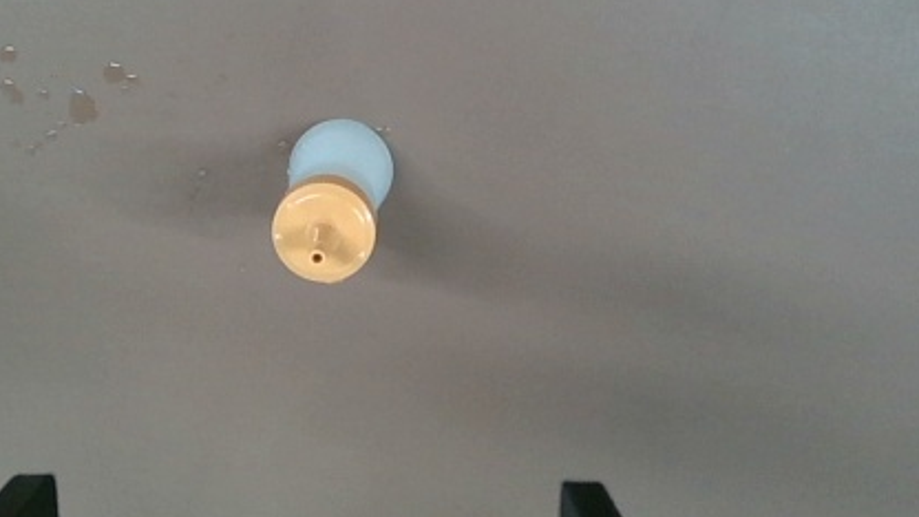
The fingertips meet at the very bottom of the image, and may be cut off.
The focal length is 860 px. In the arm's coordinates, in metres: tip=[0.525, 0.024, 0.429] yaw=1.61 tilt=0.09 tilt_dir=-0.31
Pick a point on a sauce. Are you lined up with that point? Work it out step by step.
Sauce: at (325, 213)
Going straight down, the gripper lands at: (362, 193)
Gap right in the picture ≈ -0.018 m
Gap up in the picture ≈ -0.007 m
Picture right, in the arm's axes = (cos(yaw), sin(yaw)) = (cos(1.61), sin(1.61)) = (-0.039, 0.999)
Picture up, in the arm's axes = (-sin(yaw), cos(yaw)) = (-0.999, -0.039)
Move = gap right * picture right + gap up * picture up = -0.018 * (-0.039, 0.999) + (-0.007) * (-0.999, -0.039) = (0.008, -0.018) m
Target = tip + move = (0.525, 0.024) + (0.008, -0.018) = (0.533, 0.006) m
Length of the move = sqrt(0.008^2 + (-0.018)^2) = 0.01970 m
Lined up (within 0.02 m)? 0.01970 < 0.02, so yes
